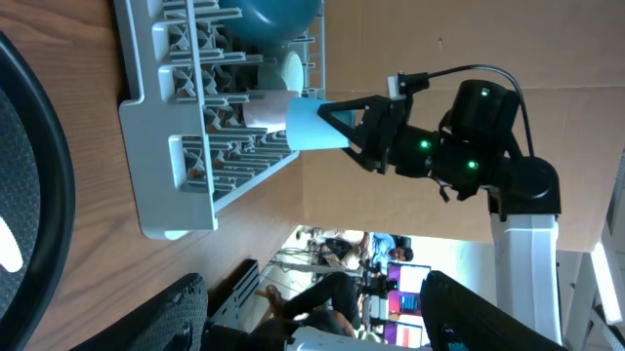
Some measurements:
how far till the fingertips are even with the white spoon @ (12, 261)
That'd be 0.124 m.
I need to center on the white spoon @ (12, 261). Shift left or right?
Left.
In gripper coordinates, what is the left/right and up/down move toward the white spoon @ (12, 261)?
It's 0.242 m to the left and 0.100 m down in the gripper's frame.
